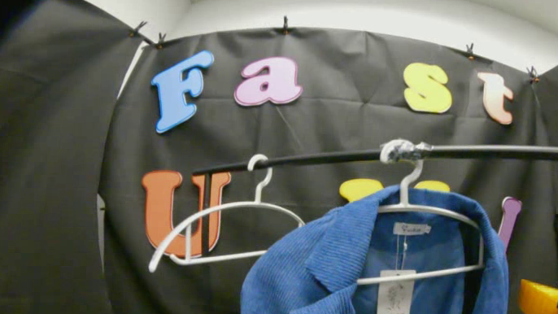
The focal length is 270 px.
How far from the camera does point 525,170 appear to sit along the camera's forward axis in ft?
1.999

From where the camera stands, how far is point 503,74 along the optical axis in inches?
30.81

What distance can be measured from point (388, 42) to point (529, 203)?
872mm

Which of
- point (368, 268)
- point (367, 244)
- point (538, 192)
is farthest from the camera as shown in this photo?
point (538, 192)

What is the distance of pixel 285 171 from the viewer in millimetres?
739

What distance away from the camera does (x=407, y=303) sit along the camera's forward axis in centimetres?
23.8

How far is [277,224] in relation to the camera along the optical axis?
2.251 feet

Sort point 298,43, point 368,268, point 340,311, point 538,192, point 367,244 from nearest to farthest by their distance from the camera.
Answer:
point 340,311
point 367,244
point 368,268
point 538,192
point 298,43

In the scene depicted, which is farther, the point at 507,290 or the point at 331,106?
the point at 331,106

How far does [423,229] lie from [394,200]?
0.188ft

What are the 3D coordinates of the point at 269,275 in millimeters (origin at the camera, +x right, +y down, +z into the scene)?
(-13, 130, 232)

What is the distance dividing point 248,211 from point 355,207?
1.650 ft

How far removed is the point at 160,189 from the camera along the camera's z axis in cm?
75.2

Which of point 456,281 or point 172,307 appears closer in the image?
point 456,281

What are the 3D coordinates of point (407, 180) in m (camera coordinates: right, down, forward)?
(0.149, 0.026, 0.275)

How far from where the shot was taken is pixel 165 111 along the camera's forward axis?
2.800 ft

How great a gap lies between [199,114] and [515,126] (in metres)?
1.144

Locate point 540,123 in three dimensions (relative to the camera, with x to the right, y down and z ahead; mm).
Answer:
(997, -244, 640)

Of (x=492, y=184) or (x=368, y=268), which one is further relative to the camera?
(x=492, y=184)

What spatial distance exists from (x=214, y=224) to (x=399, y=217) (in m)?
0.549

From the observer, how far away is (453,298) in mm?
228

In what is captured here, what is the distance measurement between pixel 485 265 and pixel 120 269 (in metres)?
0.977

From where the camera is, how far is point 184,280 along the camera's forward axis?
667mm
